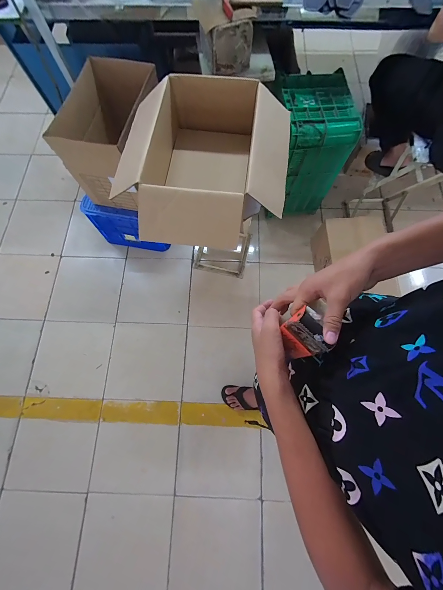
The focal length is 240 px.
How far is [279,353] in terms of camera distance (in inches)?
13.86

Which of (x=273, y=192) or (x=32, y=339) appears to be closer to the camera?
(x=273, y=192)

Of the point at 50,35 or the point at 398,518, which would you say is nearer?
the point at 398,518

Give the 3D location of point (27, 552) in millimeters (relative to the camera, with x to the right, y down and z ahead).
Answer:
(-805, 1070, 1014)

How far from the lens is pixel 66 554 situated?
102.3 centimetres

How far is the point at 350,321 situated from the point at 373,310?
3.5 cm

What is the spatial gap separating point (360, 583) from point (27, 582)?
1.463 m

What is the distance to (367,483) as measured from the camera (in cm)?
24.2

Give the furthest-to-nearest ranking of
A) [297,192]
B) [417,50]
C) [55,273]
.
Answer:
[417,50], [55,273], [297,192]

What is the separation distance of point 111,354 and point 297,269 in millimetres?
1142

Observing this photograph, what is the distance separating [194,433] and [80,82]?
160.8 centimetres

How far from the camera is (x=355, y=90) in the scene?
1.743 m

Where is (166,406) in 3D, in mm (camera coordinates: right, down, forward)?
(-272, 552, 1204)

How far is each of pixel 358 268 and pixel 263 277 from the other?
1.112 metres

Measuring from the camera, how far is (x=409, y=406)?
0.217 meters

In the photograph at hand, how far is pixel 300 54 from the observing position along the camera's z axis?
2.011 m

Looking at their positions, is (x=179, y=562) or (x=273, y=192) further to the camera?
(x=179, y=562)

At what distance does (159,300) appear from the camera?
1390mm

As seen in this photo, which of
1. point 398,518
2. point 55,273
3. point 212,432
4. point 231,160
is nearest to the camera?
point 398,518

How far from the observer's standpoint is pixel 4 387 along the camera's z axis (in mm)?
1192

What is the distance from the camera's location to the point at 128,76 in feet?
3.453

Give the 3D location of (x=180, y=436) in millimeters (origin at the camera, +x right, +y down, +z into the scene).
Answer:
(-195, 670, 1154)

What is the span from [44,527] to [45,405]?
0.492 metres
